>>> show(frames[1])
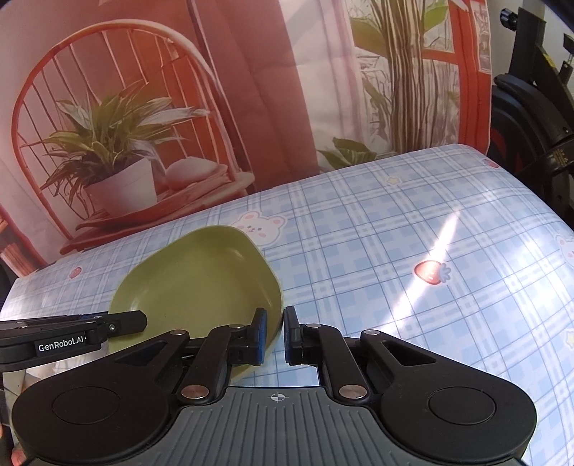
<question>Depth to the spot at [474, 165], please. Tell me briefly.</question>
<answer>Estimated at 0.262 m.</answer>
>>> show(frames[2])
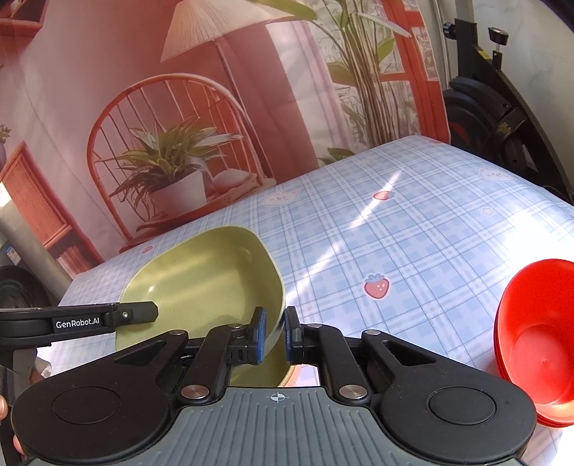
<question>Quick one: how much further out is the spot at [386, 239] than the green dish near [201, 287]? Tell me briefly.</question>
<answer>0.068 m more distance.</answer>
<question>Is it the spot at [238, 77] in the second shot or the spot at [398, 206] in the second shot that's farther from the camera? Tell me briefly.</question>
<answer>The spot at [238, 77] in the second shot, I'd say.</answer>
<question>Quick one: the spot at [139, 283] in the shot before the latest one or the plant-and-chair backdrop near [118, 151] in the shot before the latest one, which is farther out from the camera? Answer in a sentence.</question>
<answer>The farther one is the plant-and-chair backdrop near [118, 151] in the shot before the latest one.</answer>
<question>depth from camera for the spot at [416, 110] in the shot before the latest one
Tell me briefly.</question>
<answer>Depth: 0.372 m.</answer>
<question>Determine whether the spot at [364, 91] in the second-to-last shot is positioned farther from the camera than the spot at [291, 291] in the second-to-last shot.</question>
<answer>yes</answer>
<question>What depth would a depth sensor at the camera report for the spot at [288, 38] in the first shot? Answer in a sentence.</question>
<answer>Its depth is about 0.286 m.</answer>
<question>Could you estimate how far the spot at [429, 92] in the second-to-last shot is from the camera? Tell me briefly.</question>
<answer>Maybe 0.340 m.</answer>
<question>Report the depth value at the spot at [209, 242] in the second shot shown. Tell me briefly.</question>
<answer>0.221 m or so.</answer>
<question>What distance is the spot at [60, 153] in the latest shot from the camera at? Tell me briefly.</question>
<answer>0.485 m from the camera.</answer>
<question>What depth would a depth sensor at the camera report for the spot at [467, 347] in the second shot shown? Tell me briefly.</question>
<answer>Approximately 0.159 m.</answer>
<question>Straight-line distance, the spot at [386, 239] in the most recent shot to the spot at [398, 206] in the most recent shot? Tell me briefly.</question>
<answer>About 0.067 m, straight-line.</answer>
